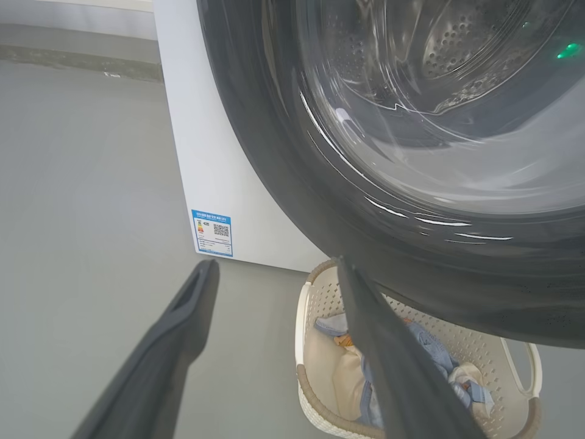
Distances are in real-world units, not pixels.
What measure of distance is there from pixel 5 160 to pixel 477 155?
3.186 feet

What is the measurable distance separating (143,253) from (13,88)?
2.898ft

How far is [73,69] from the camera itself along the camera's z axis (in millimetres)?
1057

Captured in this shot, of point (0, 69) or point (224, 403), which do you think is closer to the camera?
point (224, 403)

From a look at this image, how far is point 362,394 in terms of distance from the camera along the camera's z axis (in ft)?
1.323

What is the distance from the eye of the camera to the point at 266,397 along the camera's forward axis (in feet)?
1.388

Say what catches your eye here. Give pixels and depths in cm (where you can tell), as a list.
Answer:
- clothes (437,355)
- blue sticker (212,233): 50.8 cm
- washing machine door (323,201)
- grey floor (19,244): 53.3 cm
- white washing machine (202,140): 38.0 cm
- basket (323,299): 47.1 cm

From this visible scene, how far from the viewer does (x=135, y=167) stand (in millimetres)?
723

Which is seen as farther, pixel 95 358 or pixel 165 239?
pixel 165 239

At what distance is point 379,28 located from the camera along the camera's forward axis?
1.041 ft

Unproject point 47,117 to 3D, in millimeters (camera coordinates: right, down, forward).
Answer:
(-708, -295, 824)

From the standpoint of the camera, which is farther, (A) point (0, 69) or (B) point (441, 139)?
(A) point (0, 69)

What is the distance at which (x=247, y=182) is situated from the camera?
1.378 ft

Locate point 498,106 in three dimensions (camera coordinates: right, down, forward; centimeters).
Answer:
(23.4, -12.9, 33.9)

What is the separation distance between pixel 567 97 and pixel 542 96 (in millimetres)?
25

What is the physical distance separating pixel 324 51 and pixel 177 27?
0.501ft

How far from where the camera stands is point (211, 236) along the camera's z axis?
0.513 m

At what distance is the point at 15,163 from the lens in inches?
26.75
